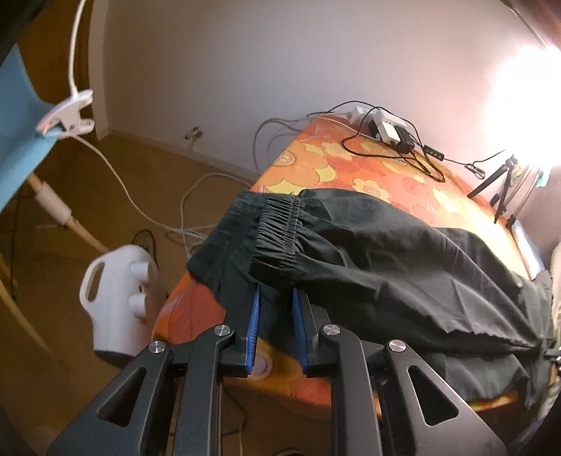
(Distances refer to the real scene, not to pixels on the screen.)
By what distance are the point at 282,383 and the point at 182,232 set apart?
21.76 inches

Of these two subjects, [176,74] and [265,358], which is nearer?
[265,358]

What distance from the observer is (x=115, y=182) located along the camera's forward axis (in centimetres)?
65.9

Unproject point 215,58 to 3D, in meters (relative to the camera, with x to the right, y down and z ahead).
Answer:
(-0.195, -0.559, 0.504)

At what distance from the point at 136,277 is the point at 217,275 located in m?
0.197

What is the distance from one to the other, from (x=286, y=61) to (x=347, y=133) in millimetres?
289

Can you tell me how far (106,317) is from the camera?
0.651 feet

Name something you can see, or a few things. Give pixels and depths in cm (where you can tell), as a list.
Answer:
- elastic waistband (277, 228)
- dark pants (403, 260)
- white jug (116, 291): 22.8 cm
- orange flowered table (351, 165): 32.3 cm
- power strip (392, 121): 41.8 cm

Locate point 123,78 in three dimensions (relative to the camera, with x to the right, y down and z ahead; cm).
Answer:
(-72.1, -72.9, 62.3)

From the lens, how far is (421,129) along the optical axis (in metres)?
0.449

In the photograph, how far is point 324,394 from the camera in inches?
4.38

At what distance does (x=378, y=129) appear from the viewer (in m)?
0.430

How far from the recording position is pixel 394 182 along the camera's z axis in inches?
12.41

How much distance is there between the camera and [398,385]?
4.4 centimetres

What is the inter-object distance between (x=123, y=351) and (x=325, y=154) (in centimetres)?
40.9

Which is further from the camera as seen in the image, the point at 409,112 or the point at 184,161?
the point at 184,161

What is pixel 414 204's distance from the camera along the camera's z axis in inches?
11.20

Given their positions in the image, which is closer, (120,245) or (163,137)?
(120,245)
